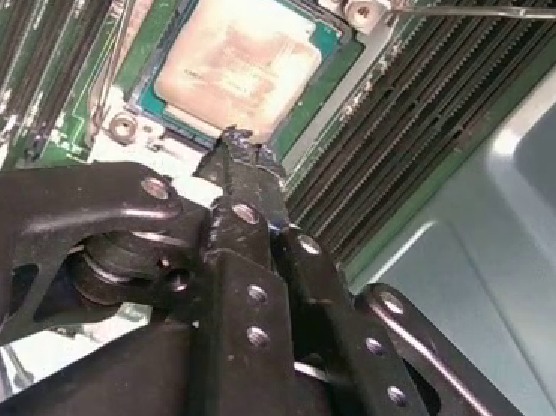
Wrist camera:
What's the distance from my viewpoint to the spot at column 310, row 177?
I'd say 8.7 in.
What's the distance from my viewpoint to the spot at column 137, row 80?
I'd say 7.5 in.
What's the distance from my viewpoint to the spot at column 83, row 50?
I'd say 7.2 in.
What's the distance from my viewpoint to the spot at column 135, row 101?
I'd say 7.6 in.
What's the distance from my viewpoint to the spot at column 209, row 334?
I'd say 3.1 in.
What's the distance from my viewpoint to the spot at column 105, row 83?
I'd say 7.5 in.
